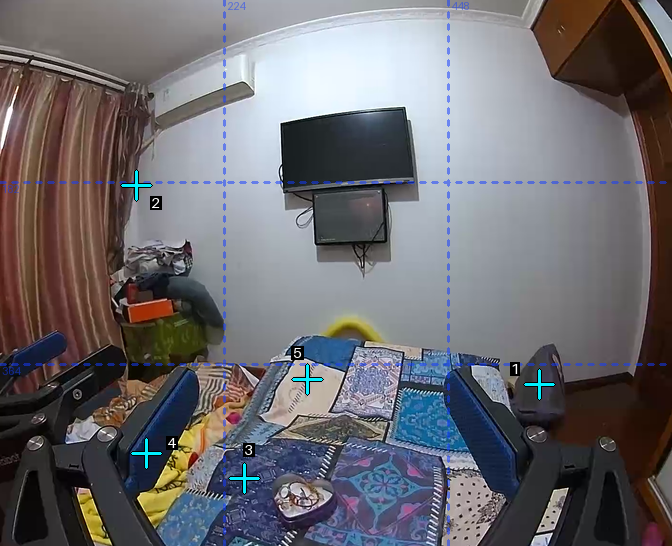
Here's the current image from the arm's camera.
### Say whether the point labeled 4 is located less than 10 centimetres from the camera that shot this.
Yes

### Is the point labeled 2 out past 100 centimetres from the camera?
Yes

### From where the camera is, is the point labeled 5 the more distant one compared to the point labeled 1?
No

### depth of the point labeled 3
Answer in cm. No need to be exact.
Close to 40 centimetres.

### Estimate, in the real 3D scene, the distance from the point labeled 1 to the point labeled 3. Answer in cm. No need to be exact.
I get 152 centimetres.

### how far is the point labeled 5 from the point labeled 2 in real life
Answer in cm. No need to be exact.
Somewhere around 221 centimetres.

